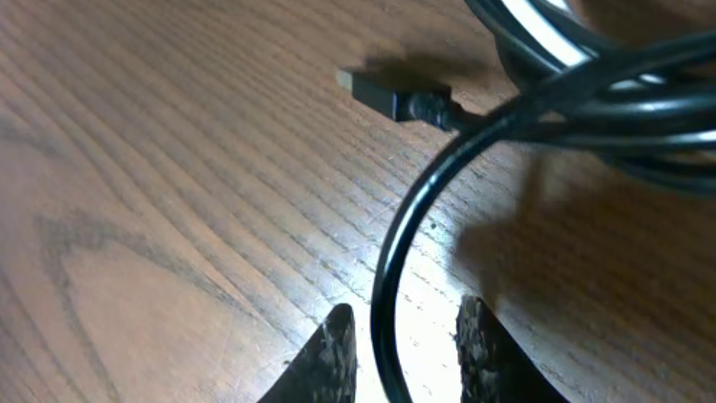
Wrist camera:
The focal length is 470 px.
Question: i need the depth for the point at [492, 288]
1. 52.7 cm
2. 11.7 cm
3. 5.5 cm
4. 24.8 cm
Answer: 2.

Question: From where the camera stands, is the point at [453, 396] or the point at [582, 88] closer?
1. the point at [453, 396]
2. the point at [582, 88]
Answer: 2.

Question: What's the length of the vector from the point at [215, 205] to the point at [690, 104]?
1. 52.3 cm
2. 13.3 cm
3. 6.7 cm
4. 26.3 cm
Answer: 2.

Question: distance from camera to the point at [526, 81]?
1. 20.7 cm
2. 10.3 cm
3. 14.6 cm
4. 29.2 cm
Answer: 2.

